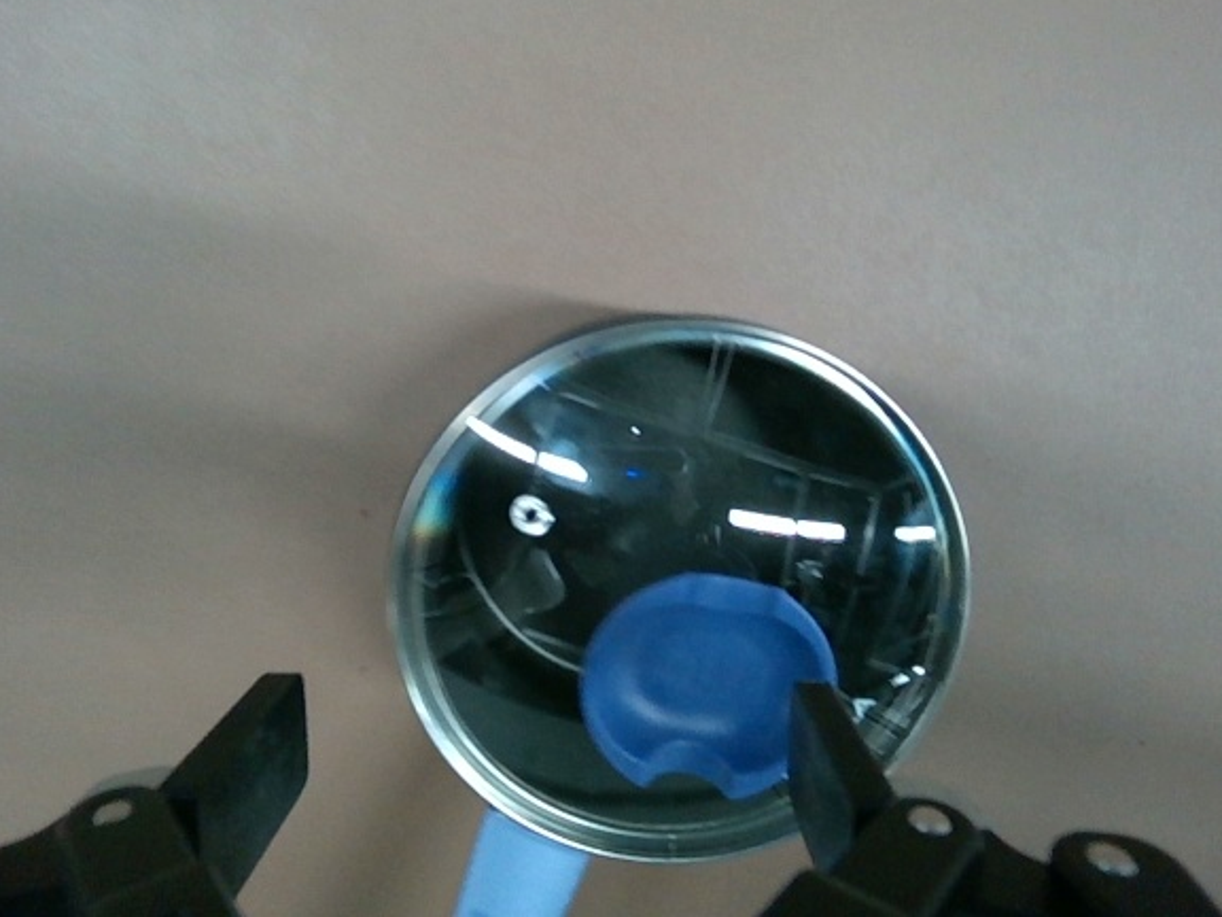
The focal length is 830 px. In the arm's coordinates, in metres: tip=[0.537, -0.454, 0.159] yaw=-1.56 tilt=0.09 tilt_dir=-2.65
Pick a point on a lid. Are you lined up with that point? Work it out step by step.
Lid: pixel (552, 535)
Where the gripper would land: (555, 562)
Offset right in the picture ≈ -0.001 m
Offset up in the picture ≈ 0.009 m
Picture right, in the arm's axes = (cos(yaw), sin(yaw)) = (cos(-1.56), sin(-1.56)) = (0.011, -1.000)
Picture up, in the arm's axes = (-sin(yaw), cos(yaw)) = (1.000, 0.011)
Move = offset right * picture right + offset up * picture up = -0.001 * (0.011, -1.000) + 0.009 * (1.000, 0.011) = (0.009, 0.001) m
Goal = tip + move = (0.537, -0.454) + (0.009, 0.001) = (0.546, -0.453) m
Length of the move = sqrt(0.009^2 + 0.001^2) = 0.009 m
Lined up (within 0.02 m)? 0.009 < 0.02, so yes
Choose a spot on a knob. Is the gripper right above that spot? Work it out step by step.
Knob: pixel (701, 673)
Where the gripper would land: (555, 562)
Offset right in the picture ≈ 0.035 m
Offset up in the picture ≈ -0.004 m
Picture right, in the arm's axes = (cos(yaw), sin(yaw)) = (cos(-1.56), sin(-1.56)) = (0.011, -1.000)
Picture up, in the arm's axes = (-sin(yaw), cos(yaw)) = (1.000, 0.011)
Move = offset right * picture right + offset up * picture up = 0.035 * (0.011, -1.000) + (-0.004) * (1.000, 0.011) = (-0.004, -0.035) m
Goal = tip + move = (0.537, -0.454) + (-0.004, -0.035) = (0.533, -0.489) m
Length of the move = sqrt((-0.004)^2 + (-0.035)^2) = 0.035 m
Lined up (within 0.02 m)? 0.035 >= 0.02, so no
